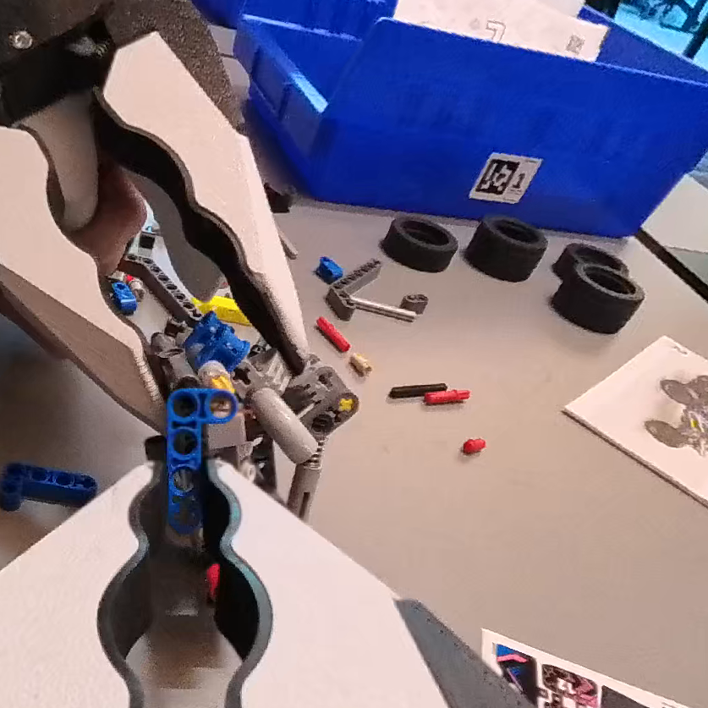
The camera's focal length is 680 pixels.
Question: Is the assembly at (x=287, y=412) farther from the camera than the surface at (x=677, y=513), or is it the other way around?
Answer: The surface at (x=677, y=513)

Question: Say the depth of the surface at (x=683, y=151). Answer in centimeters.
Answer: 57.9 centimeters

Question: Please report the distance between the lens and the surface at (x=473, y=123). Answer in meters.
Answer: 0.502 meters

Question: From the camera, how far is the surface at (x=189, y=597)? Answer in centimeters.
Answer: 19.6 centimeters

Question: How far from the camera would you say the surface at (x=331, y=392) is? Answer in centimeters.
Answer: 18.8 centimeters

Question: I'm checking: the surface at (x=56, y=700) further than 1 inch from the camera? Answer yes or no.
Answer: Yes

